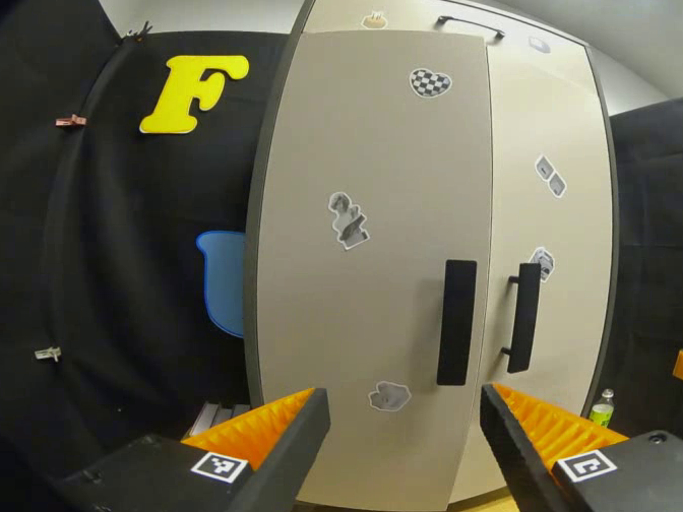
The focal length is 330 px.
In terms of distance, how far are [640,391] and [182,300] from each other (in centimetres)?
172.8

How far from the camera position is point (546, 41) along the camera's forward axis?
39.6 centimetres

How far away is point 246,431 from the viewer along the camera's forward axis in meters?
0.112

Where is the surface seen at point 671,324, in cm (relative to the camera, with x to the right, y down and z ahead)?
(123.7, 34.2, 73.6)

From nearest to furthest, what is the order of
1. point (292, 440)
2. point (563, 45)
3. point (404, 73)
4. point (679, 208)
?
1. point (292, 440)
2. point (404, 73)
3. point (563, 45)
4. point (679, 208)

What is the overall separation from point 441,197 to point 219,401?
3.059 ft

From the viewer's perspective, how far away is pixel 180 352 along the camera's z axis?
2.731ft

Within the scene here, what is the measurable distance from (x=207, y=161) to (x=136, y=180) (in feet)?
0.756

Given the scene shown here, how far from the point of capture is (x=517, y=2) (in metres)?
1.128

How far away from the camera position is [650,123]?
0.764 meters

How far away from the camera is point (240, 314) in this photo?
2.912 feet

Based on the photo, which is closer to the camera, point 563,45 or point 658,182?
point 563,45

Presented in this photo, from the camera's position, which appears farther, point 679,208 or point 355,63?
point 679,208

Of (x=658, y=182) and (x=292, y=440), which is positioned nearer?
(x=292, y=440)

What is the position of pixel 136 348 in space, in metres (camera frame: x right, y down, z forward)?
(-0.613, 0.308, 0.780)

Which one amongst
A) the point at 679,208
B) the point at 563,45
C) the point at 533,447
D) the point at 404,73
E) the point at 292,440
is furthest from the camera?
the point at 679,208

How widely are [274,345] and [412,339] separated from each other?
157 millimetres

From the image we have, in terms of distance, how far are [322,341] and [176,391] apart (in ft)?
2.519

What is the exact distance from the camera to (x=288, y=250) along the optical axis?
35.6 cm

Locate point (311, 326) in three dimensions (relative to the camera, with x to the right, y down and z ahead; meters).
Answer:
(-0.035, 0.089, 0.354)

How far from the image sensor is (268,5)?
895mm

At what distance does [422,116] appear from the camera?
0.326 metres

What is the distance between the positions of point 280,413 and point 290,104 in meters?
0.367
